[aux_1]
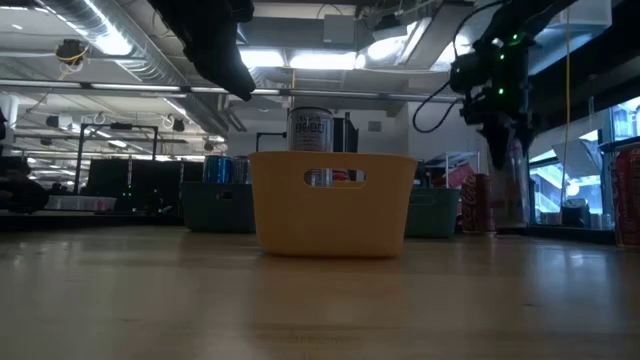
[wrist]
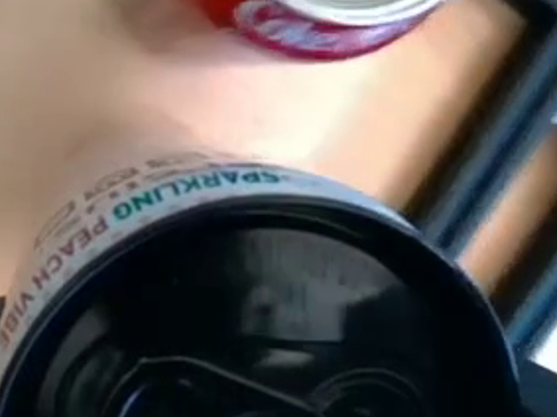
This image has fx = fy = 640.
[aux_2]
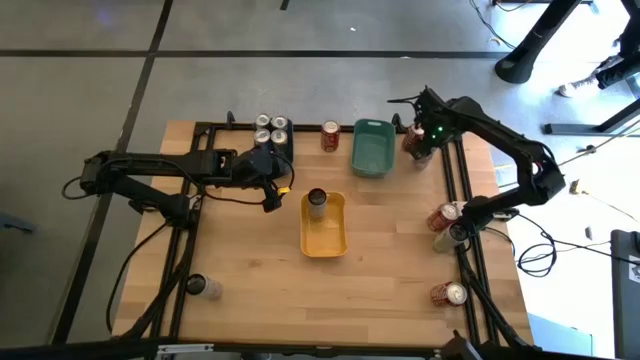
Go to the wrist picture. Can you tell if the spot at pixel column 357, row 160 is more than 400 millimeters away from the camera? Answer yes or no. no
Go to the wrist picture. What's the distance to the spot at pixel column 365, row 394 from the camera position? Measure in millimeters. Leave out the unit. 74
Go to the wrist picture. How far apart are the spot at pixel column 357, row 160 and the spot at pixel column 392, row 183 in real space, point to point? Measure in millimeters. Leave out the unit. 18
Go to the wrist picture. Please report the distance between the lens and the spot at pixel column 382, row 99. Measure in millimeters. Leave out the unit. 252
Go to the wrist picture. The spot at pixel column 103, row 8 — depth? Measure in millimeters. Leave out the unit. 215
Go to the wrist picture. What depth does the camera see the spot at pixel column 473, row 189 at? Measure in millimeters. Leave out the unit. 253
